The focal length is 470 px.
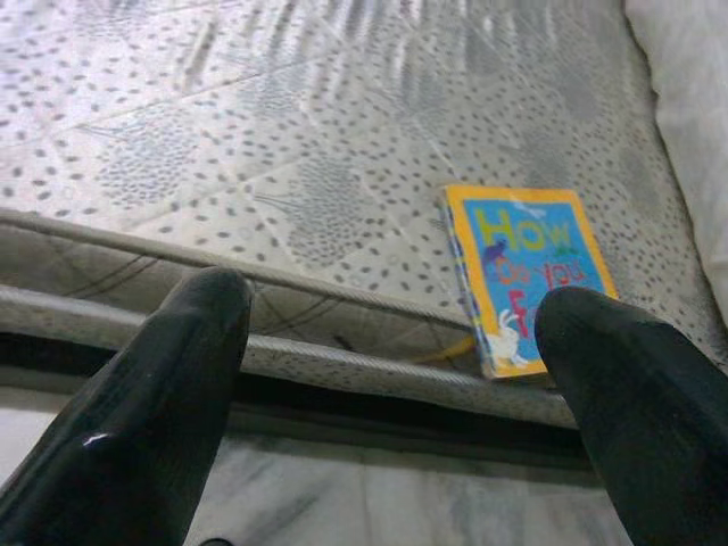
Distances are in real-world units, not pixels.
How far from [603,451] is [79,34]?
508mm

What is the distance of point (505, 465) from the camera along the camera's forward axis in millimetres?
816

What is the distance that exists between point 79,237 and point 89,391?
0.332m

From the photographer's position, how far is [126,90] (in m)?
0.401

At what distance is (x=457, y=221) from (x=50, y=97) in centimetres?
36.4

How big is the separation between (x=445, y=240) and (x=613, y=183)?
0.264m

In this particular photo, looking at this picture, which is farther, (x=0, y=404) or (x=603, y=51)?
(x=603, y=51)

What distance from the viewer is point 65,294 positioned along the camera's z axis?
0.366m

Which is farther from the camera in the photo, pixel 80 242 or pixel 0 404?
pixel 0 404

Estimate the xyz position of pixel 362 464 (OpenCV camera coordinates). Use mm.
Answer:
(-9, 312, 747)

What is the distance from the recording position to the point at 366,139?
18.10 inches

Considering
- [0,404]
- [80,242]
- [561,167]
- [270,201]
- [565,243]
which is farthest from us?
[0,404]

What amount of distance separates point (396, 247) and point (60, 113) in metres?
0.299

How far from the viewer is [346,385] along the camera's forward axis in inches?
21.04

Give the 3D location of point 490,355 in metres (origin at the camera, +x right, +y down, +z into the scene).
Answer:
(0.103, 0.071, 0.390)

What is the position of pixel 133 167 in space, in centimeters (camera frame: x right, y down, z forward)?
(-18.9, -8.4, 37.3)

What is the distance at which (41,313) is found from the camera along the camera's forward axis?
1.276 feet

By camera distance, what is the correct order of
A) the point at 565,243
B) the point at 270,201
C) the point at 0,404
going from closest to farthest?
the point at 270,201 < the point at 565,243 < the point at 0,404

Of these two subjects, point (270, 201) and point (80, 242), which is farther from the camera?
point (270, 201)

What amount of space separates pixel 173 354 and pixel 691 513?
0.073 metres

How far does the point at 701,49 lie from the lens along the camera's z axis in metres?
0.579

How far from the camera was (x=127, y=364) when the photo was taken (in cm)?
6.4

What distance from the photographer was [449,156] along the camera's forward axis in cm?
48.6
